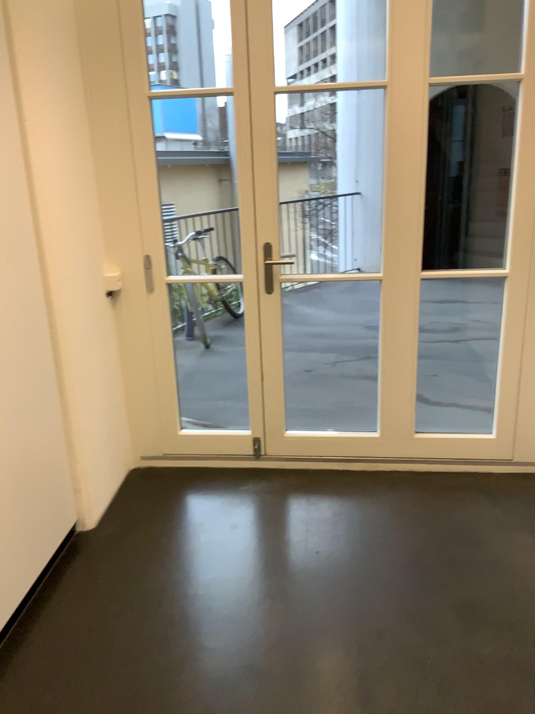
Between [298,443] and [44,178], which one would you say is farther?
[298,443]

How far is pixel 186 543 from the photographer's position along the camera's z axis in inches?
93.0

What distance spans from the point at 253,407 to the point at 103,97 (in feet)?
4.98

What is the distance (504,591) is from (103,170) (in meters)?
2.29

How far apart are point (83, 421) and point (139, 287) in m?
0.67

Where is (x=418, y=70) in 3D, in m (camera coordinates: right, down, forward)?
(0.61, -1.12, 2.38)

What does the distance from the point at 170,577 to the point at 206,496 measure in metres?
0.58

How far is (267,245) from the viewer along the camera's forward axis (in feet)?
8.63

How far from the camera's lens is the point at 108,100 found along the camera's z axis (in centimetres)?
250

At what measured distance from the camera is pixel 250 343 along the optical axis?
9.06 feet

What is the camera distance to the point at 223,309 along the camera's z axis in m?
4.70

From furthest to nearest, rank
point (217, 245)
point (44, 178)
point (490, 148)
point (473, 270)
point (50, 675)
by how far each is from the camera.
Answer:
1. point (217, 245)
2. point (490, 148)
3. point (473, 270)
4. point (44, 178)
5. point (50, 675)

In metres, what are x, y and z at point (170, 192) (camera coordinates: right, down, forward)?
(-0.70, -1.13, 4.30)

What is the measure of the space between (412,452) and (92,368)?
5.02 feet

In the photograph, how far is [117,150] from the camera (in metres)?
2.56

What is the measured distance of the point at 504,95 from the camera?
3.69 meters

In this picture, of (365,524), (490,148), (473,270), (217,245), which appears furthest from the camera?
(217,245)

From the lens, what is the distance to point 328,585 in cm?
210

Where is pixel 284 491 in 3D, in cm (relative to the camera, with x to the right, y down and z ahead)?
(8, 65, 275)

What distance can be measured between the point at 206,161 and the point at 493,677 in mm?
3724

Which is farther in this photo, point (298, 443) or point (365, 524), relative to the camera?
point (298, 443)

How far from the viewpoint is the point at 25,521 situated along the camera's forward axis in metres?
2.00

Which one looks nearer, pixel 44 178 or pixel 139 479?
pixel 44 178
